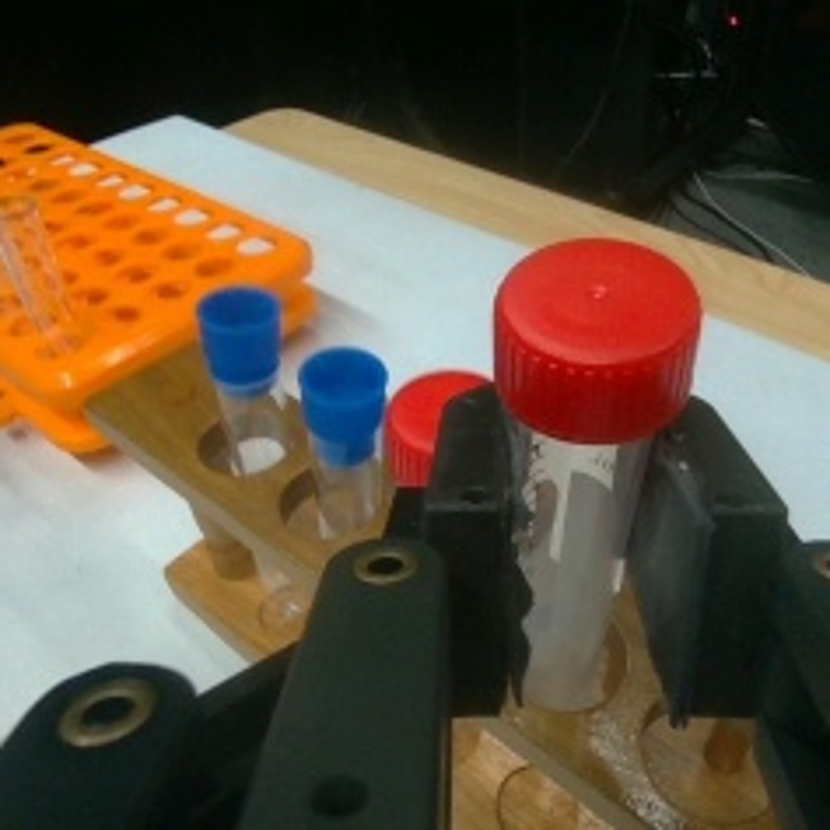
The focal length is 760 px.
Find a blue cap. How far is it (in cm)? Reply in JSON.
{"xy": [344, 376], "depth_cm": 14.0}
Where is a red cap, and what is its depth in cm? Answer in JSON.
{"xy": [597, 313], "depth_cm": 7.3}
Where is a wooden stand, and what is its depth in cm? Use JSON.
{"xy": [597, 768], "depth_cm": 12.1}
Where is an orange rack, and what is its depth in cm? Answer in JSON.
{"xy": [155, 243], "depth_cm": 34.1}
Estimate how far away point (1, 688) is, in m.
0.224
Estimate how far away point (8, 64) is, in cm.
105.4
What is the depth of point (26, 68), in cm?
107.8
